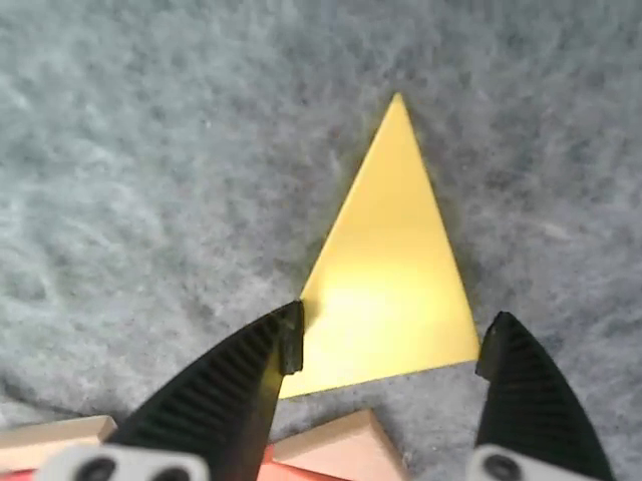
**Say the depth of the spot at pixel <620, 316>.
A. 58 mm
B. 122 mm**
B. 122 mm

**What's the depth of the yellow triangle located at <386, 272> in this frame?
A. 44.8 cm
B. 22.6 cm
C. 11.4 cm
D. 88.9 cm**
C. 11.4 cm

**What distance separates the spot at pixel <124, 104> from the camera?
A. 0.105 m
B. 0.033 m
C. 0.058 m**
A. 0.105 m

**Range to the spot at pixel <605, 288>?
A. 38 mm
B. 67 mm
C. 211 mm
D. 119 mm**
D. 119 mm

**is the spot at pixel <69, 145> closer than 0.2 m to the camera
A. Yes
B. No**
A. Yes

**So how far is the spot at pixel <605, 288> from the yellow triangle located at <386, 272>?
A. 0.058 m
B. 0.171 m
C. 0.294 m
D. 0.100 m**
A. 0.058 m

